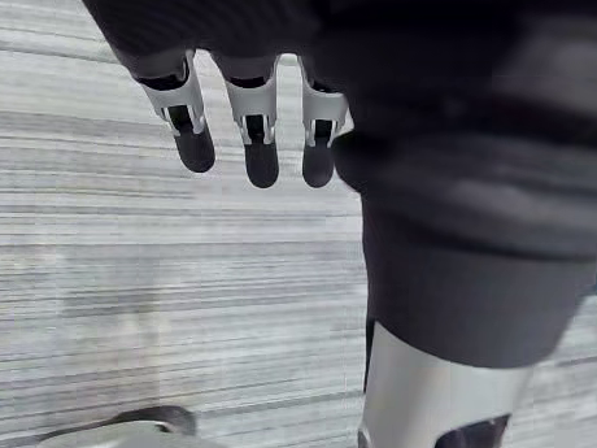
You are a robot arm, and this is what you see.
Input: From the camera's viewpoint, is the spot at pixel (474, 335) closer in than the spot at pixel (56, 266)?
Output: yes
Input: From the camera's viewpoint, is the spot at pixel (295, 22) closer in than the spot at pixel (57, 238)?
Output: yes
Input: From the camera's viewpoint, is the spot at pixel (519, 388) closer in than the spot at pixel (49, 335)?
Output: yes
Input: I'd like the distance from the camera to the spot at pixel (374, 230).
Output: approx. 0.072 m
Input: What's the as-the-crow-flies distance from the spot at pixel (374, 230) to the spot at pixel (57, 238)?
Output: approx. 0.546 m
